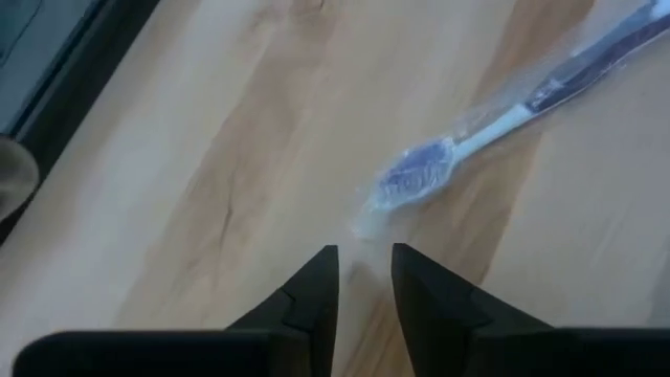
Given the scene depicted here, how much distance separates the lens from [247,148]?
0.499 ft

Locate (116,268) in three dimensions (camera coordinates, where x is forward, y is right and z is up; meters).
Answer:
(0.153, -0.101, -0.035)

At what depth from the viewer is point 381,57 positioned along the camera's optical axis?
5.76 inches

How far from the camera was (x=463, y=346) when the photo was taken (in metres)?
0.061

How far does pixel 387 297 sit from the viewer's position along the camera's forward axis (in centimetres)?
11.6

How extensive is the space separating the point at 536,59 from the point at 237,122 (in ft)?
0.417

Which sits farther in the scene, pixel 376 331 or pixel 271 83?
pixel 271 83

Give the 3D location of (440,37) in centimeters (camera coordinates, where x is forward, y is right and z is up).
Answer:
(14.1, 4.3, 6.5)

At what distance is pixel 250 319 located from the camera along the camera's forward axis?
60 millimetres

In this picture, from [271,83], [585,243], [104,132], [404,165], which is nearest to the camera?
[585,243]

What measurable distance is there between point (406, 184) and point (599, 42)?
0.086m

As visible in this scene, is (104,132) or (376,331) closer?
(376,331)

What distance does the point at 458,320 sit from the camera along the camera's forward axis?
62 millimetres

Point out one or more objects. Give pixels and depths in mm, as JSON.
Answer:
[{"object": "wrapped purple-and-white toothbrush", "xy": [419, 170], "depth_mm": 127}]

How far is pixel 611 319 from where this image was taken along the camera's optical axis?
0.097 metres

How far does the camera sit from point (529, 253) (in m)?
0.108

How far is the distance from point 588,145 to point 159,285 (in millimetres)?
173

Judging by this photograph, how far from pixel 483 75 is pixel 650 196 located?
6.7 centimetres
